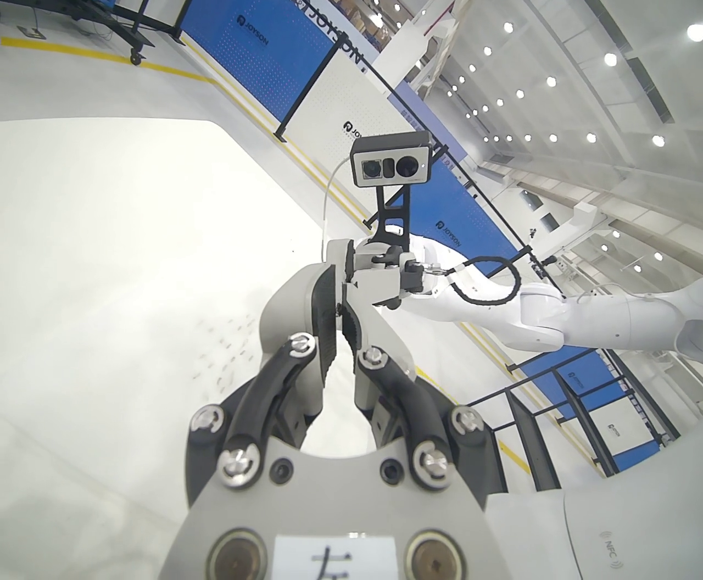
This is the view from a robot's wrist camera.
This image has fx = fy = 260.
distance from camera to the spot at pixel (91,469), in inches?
6.7 in, roughly.
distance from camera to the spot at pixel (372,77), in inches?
98.9 in, roughly.
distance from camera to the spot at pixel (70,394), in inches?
7.3 in, roughly.
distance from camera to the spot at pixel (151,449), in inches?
8.0 in, roughly.
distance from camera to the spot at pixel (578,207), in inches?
204.5 in, roughly.
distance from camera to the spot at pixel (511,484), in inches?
87.8 in, roughly.
